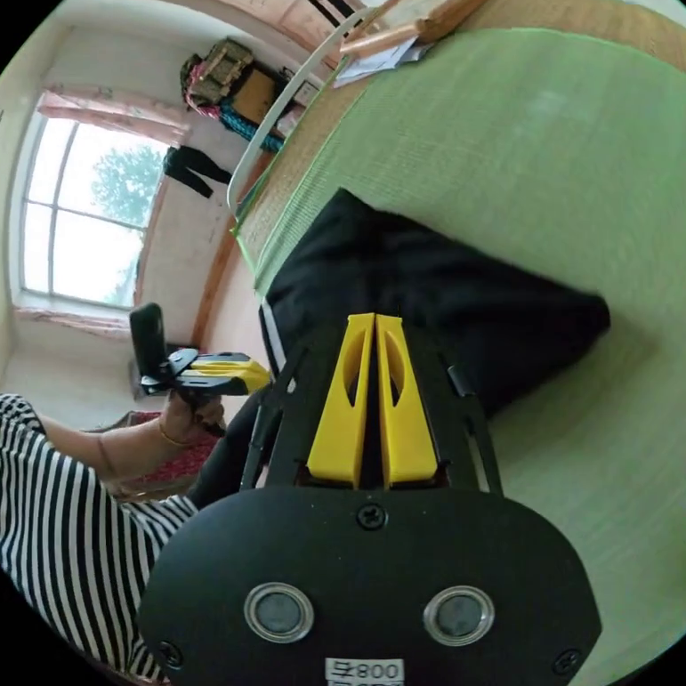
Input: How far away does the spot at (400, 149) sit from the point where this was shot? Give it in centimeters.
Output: 27.0 centimeters
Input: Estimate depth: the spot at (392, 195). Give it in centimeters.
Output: 27.5 centimeters
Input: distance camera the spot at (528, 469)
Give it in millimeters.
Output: 145 millimeters
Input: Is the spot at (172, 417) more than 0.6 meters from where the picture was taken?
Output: No
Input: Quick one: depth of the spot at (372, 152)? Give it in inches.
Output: 12.2 inches
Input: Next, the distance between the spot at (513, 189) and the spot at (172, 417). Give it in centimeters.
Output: 47.7 centimeters
